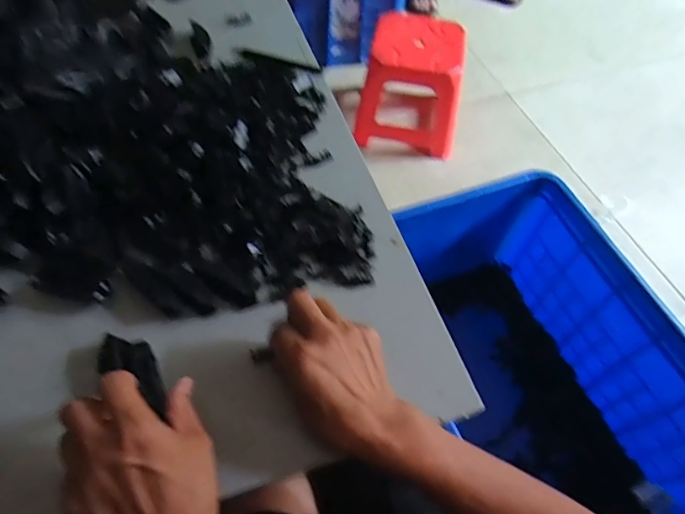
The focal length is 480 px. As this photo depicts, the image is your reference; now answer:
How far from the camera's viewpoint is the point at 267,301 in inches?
17.07

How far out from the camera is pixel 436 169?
1515 mm

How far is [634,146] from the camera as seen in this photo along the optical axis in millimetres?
1602

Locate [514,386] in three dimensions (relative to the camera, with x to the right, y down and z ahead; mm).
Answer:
(352, 265, 982)

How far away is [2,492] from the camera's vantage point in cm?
34.9

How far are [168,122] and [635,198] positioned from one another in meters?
1.640

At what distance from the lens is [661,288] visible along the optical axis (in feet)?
3.882

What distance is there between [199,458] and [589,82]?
1800 millimetres

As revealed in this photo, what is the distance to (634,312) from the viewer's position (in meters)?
0.783

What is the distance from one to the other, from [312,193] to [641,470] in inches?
31.93

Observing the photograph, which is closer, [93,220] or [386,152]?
[93,220]

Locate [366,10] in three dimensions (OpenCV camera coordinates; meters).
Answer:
(0.071, -0.732, 1.446)

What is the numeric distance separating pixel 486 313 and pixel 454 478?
70.7 centimetres

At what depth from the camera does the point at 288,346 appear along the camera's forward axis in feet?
1.120

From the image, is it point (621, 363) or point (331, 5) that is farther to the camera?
point (331, 5)

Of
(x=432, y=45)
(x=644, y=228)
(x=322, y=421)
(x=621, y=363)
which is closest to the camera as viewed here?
(x=322, y=421)

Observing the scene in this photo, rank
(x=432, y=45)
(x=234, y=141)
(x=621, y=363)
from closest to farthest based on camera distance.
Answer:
(x=234, y=141), (x=621, y=363), (x=432, y=45)

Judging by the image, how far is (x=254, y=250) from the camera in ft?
1.493

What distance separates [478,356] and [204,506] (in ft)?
2.608

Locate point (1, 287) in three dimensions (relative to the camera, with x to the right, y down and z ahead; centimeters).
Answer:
(-29.5, 2.6, 42.0)

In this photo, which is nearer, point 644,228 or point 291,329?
point 291,329

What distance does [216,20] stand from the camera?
27.03 inches

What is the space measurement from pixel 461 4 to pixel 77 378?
2152 millimetres
